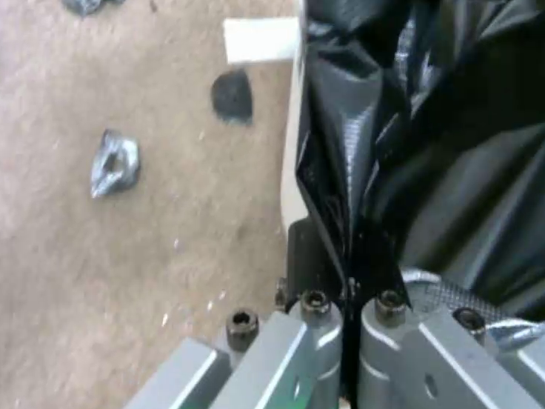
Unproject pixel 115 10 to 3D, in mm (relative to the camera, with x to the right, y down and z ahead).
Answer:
(-199, -186, 475)

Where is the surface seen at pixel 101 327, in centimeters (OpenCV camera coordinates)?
(-17.2, 9.4, 37.4)

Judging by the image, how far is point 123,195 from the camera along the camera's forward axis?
412 mm

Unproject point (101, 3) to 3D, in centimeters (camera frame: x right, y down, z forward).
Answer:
(-21.6, -19.2, 47.5)

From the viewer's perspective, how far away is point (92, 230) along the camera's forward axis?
0.399m

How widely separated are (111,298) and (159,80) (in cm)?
20.4

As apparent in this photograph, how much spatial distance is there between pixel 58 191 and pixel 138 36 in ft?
0.567

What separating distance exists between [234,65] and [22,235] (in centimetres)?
27.7

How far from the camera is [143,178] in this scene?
42.0 cm

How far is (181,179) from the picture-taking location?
42.5cm

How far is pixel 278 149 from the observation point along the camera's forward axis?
44.7 cm

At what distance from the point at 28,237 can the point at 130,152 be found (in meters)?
0.121

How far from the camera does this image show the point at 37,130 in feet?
1.382

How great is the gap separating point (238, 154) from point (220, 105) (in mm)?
54

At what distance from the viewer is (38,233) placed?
0.392m

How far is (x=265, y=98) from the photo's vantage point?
0.465 m

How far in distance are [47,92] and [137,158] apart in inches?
4.75

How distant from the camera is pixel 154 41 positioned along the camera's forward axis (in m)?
0.470
